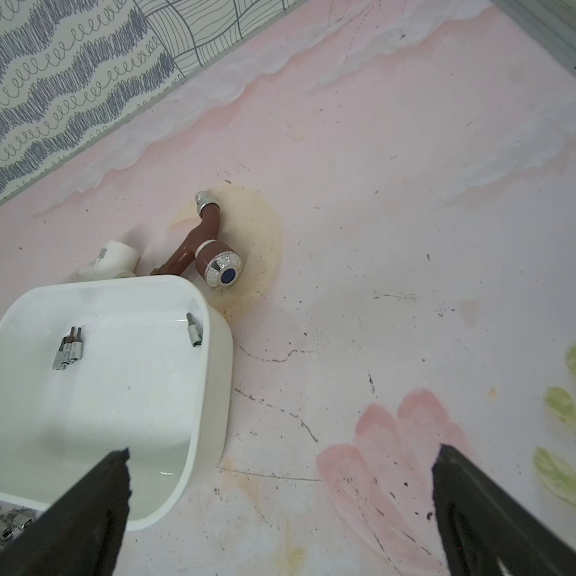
Prompt: Would a hand coming straight in from the right edge of the frame pass the brown tap at column 210, row 239's horizontal position before reaching the white pipe fitting at column 115, row 259's?
Response: yes

Prompt: Cutting a strip off one side of this photo to lose the white pipe fitting at column 115, row 259 but keep the brown tap at column 210, row 239, which side should I cut, right or left?
Response: left

